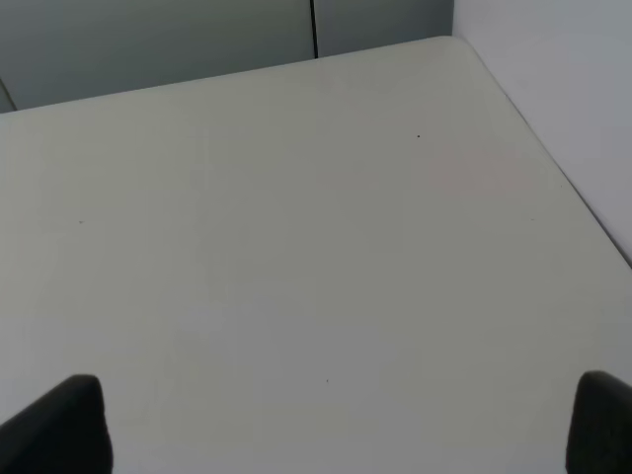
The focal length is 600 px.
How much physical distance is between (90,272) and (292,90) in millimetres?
262

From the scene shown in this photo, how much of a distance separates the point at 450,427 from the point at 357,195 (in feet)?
0.680

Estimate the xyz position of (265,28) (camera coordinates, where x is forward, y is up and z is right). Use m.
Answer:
(0.709, 0.246, -0.063)

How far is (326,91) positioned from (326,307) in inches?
10.13

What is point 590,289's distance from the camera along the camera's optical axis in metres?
0.403

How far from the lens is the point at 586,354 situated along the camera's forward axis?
36.8 centimetres

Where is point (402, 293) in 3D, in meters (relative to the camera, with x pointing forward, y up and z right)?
(0.412, -0.038, 0.057)

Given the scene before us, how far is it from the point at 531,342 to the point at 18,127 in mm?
486

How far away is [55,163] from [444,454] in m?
0.400

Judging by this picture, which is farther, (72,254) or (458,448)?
(72,254)

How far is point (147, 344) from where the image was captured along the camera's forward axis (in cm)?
39.8

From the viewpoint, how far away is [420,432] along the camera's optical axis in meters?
0.340

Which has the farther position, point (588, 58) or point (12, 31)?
point (12, 31)

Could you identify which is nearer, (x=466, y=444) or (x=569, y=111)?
(x=466, y=444)

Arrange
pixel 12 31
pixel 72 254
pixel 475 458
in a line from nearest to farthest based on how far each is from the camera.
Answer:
pixel 475 458, pixel 72 254, pixel 12 31

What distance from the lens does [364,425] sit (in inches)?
13.69

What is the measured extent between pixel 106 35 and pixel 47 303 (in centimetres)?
37.9

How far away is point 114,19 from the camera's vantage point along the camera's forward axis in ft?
2.202

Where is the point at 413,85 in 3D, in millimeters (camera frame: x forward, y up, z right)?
(587, 148, 92)

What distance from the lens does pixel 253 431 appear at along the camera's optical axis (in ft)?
1.156

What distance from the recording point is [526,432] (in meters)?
0.335

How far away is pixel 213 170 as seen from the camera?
512 millimetres

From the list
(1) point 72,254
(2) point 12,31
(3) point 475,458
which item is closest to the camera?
(3) point 475,458
